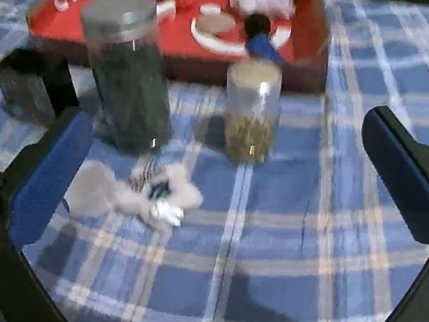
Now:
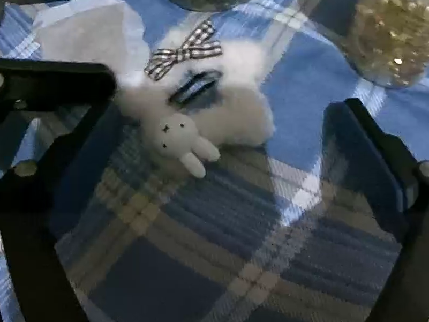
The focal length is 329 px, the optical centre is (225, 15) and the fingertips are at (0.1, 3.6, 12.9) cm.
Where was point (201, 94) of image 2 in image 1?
[162, 193]
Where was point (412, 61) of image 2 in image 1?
[259, 150]
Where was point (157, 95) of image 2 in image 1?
[142, 197]
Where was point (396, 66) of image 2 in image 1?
[252, 155]
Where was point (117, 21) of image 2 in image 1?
[101, 173]
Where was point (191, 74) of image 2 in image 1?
[153, 186]
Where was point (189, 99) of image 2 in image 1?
[158, 196]
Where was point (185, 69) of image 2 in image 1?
[149, 184]
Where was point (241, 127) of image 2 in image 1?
[188, 200]
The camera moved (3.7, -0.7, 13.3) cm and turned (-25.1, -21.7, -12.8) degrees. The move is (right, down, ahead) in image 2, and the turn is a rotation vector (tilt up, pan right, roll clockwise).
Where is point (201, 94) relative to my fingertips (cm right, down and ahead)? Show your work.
Same point in image 1: (162, 193)
Lens distortion: too large to triangulate
Depth ~ 11.9 cm
Right of the camera = (x - centre x) * depth / focal length = (201 - 225) * 11.9 / 329 = -0.9 cm
Down from the camera = (y - centre y) * depth / focal length = (94 - 15) * 11.9 / 329 = 2.9 cm
From the fingertips = (right, down, depth) - fingertips = (-0.9, 2.9, 11.9) - (0.1, 3.6, 12.9) = (-1.0, -0.7, -1.0) cm
If I closed now, would that point be between the fingertips? yes
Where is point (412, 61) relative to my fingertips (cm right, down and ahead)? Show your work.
Same point in image 1: (259, 150)
Lens distortion: too large to triangulate
Depth ~ 11.1 cm
Right of the camera ~ 7.2 cm
Down from the camera ~ 1.8 cm
From the fingertips = (right, down, depth) - fingertips = (7.2, 1.8, 11.1) - (0.1, 3.6, 12.9) = (7.1, -1.8, -1.8) cm
If I closed now, would that point be between the fingertips? no
